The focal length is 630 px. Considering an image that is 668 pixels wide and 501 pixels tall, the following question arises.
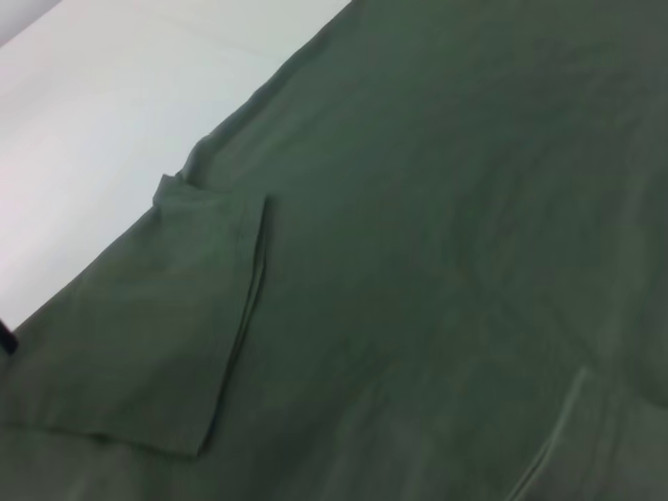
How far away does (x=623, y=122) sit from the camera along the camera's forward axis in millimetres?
399

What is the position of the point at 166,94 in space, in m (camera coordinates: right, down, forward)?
(-0.153, -0.140, 0.561)

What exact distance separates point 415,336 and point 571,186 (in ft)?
0.436

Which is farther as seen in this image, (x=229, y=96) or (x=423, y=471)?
(x=229, y=96)

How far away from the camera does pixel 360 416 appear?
332mm

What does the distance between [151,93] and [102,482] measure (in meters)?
0.348

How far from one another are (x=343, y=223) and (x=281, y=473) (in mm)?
162

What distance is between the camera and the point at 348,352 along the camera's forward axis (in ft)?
1.171

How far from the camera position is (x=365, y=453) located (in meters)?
0.320

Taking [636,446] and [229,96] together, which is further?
[229,96]

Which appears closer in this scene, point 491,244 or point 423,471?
point 423,471

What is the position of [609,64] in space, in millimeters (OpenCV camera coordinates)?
(182, -128, 432)

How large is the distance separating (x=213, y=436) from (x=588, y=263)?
226mm

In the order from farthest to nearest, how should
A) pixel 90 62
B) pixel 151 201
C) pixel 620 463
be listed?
pixel 90 62 > pixel 151 201 > pixel 620 463

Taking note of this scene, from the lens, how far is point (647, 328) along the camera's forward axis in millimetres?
318

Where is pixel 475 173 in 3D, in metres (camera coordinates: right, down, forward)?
(0.087, -0.051, 0.408)

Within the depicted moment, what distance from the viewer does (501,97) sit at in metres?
0.441

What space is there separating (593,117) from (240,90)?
0.281 metres

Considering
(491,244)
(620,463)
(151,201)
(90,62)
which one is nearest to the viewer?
(620,463)

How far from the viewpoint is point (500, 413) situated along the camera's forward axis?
1.027 ft

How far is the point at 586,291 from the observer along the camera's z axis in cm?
33.8

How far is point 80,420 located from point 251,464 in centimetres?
11.6

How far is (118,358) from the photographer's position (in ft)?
1.300
